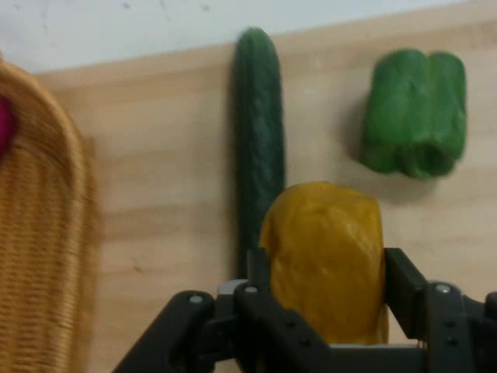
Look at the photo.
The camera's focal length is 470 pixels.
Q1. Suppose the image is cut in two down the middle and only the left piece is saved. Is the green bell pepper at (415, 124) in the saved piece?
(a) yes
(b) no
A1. (b)

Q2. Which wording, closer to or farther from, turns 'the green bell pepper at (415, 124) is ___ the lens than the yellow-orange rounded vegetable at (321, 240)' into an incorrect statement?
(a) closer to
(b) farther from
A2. (a)

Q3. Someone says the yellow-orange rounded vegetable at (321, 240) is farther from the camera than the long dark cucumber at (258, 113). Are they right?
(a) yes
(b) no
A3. (b)

